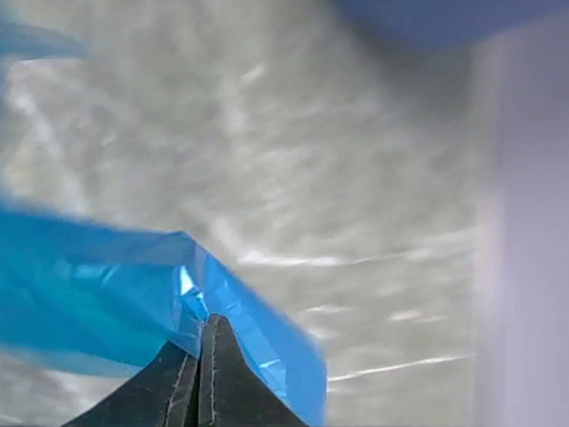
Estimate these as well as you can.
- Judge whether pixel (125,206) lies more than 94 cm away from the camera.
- no
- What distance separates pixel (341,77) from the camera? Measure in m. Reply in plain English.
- Seen from the camera, pixel (341,77) lies at a depth of 0.522 m.
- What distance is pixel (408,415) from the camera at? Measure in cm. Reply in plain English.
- Looking through the camera, pixel (408,415) is about 52.5 cm away.
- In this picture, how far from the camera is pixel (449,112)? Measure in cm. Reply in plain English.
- Pixel (449,112) is at a depth of 59.8 cm.
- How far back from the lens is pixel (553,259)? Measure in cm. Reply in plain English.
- Along the camera's viewing axis, pixel (553,259) is 57.5 cm out.
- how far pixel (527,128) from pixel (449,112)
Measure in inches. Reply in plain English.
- In the real scene, pixel (527,128) and pixel (449,112) are separated by 3.5 in, point to point.
